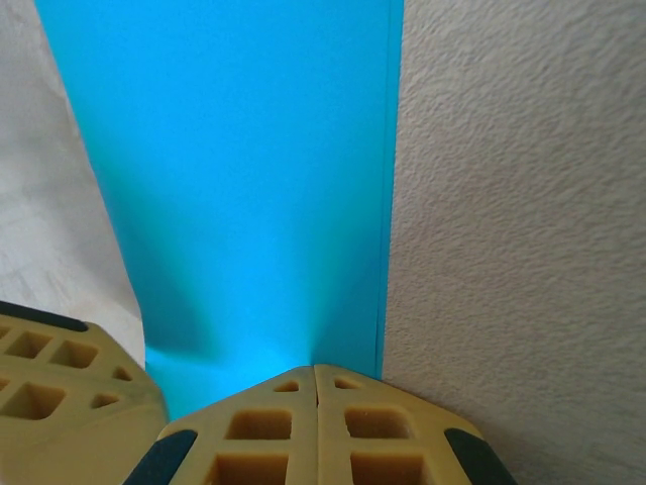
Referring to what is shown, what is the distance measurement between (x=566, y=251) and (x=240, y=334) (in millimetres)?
81

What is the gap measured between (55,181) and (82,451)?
0.341 ft

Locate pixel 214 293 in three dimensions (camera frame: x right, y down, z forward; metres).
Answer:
(-0.028, 0.014, 0.106)

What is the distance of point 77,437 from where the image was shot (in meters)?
0.089

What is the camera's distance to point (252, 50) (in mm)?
65

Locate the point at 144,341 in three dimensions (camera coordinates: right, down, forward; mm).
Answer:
(-68, 39, 152)

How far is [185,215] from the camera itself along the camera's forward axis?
99 mm

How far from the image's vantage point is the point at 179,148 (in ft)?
0.291

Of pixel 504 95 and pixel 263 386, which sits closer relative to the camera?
pixel 504 95

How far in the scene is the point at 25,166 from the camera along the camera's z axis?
166mm

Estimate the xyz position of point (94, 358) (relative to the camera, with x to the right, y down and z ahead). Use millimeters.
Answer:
(-64, 34, 112)

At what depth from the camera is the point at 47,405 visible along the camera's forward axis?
99 mm

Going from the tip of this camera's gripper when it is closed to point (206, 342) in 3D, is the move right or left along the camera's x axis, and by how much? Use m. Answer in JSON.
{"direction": "left", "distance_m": 0.036}

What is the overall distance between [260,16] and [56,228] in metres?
0.160

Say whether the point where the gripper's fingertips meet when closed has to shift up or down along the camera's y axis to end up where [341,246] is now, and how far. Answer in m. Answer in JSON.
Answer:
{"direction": "up", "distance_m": 0.033}

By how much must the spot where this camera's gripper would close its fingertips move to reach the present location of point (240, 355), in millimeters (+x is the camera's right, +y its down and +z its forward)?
(-23, -2, 18)

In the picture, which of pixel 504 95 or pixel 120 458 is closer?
pixel 504 95

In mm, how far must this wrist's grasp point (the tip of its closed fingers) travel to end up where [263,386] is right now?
19

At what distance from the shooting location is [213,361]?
0.124 metres

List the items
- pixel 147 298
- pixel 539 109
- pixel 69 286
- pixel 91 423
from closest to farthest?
pixel 539 109, pixel 91 423, pixel 147 298, pixel 69 286

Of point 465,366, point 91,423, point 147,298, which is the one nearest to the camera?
point 465,366

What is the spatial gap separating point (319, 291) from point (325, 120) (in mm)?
34

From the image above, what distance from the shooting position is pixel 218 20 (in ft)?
0.217

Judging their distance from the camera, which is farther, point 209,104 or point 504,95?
point 209,104

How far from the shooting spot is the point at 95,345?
0.117 meters

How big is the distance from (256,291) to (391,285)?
0.122 feet

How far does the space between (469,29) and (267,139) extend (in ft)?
0.123
